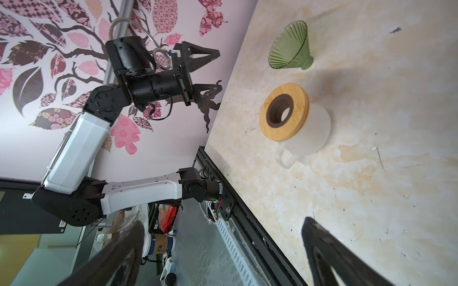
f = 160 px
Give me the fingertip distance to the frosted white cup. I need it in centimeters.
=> 27.0
